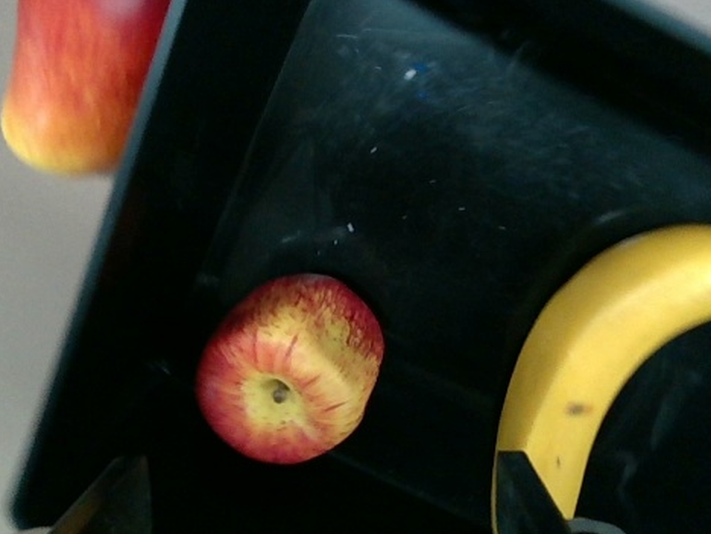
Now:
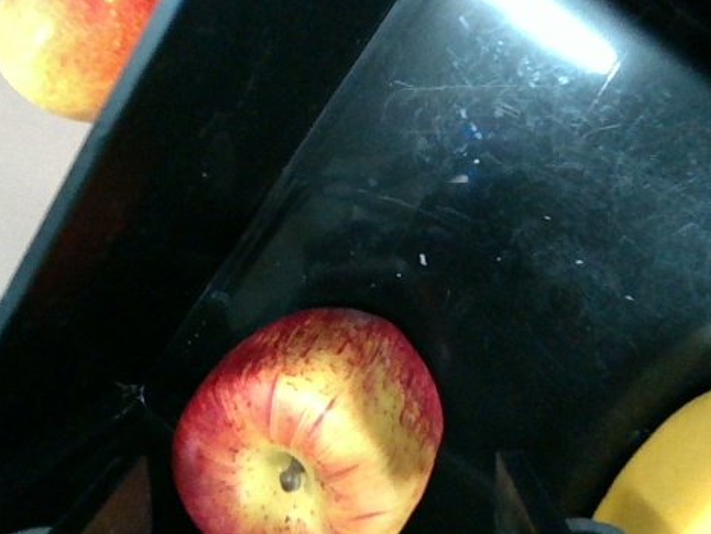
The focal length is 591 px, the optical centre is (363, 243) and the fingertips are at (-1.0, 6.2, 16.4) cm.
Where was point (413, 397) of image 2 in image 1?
[357, 326]
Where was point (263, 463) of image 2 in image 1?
[259, 388]
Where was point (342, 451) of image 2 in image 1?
[308, 368]
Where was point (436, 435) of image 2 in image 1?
[378, 349]
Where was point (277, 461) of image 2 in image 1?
[268, 385]
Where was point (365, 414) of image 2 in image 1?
[319, 342]
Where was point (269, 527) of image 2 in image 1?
[272, 429]
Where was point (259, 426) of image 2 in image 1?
[250, 364]
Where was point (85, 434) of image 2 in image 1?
[132, 399]
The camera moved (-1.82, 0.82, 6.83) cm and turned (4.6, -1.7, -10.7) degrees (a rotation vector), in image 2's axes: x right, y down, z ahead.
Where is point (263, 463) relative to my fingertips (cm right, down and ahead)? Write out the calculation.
In image 1: (259, 388)
Lens distortion: small
Corrected for the turn = (259, 388) rotated by (-4.6, 1.7, 10.7) degrees = (245, 417)
Disparity in y = 417 - 463 = -46 px
Pixels from centre = 417 - 243 = 174 px
Depth = (focal length * move down - pixels from centre * move ahead) / disparity = (591 * 0.82 - 174 * 6.83) / (-46) = (484.62 - 1188.42) / (-46) = -703.8 / (-46) = 15.3 cm
Right of the camera = (x - centre x) * depth / focal length = (263 - 363) * 15.3 / 591 = -2.6 cm
Down from the camera = (y - centre y) * depth / focal length = (463 - 243) * 15.3 / 591 = 5.7 cm
Offset = (right, down, depth) - fingertips = (-2.6, 5.7, 15.3) - (-1.0, 6.2, 16.4) = (-1.6, -0.5, -1.1) cm
Between the fingers? yes
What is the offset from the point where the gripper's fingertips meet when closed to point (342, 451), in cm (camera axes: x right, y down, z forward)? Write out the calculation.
In image 1: (308, 368)
Lens distortion: small
Corrected for the turn = (308, 368) rotated by (-4.6, 1.7, 10.7) degrees = (298, 407)
Disparity in x = 298 - 342 = -44 px
Pixels from centre = 298 - 363 = -65 px
Depth = (focal length * move right - pixels from centre * move ahead) / disparity = (591 * (-1.82) - (-65) * 6.83) / (-44) = (-1075.62 - (-443.95)) / (-44) = -631.67 / (-44) = 14.4 cm
Right of the camera = (x - centre x) * depth / focal length = (342 - 363) * 14.4 / 591 = -0.5 cm
Down from the camera = (y - centre y) * depth / focal length = (451 - 243) * 14.4 / 591 = 5.1 cm
Offset = (right, down, depth) - fingertips = (-0.5, 5.1, 14.4) - (-1.0, 6.2, 16.4) = (0.5, -1.1, -2.0) cm
Between the fingers? maybe
